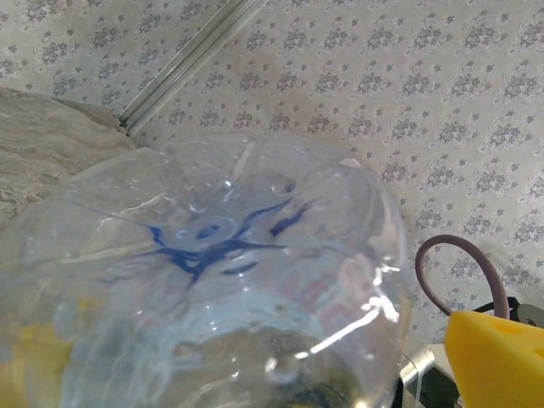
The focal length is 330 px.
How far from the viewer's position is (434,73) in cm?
63.0

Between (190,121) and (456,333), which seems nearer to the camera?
(456,333)

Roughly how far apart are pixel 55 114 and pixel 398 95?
25.75 inches

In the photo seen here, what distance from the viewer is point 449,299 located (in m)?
0.67

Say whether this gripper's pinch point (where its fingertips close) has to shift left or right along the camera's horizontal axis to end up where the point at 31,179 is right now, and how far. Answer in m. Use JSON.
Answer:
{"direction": "left", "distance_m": 0.367}

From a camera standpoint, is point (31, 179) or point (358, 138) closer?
point (31, 179)

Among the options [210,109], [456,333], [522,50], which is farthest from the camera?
[210,109]

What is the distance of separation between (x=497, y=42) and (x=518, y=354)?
2.339 ft

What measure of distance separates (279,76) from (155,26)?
261 mm

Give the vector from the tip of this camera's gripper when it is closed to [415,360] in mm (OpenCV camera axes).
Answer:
(65, 40, 66)

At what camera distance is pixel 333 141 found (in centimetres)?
70.1

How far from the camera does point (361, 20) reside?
0.66 metres

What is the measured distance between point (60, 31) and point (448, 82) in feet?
2.23

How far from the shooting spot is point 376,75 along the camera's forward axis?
66.0 centimetres

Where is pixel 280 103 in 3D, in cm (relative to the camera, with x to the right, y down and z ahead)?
(1.0, -22.0, 72.6)

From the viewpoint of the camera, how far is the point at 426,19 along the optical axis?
0.62m

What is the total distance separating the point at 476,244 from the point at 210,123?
622 millimetres

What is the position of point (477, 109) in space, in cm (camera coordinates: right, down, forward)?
(37.6, -17.8, 61.6)

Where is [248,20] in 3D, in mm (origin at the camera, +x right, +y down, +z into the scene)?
(-60, -402, 725)

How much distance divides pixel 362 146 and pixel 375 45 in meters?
0.20

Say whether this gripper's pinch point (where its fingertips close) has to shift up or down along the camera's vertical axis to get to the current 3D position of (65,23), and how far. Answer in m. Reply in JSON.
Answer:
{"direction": "up", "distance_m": 0.323}

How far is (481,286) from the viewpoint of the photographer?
0.65 m

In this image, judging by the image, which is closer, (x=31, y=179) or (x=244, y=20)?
(x=31, y=179)

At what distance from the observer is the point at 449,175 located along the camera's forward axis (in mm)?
643

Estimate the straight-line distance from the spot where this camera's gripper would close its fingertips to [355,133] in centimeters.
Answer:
64.1

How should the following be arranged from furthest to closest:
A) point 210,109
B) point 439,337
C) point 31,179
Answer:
point 210,109, point 439,337, point 31,179

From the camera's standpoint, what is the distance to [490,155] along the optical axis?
619 mm
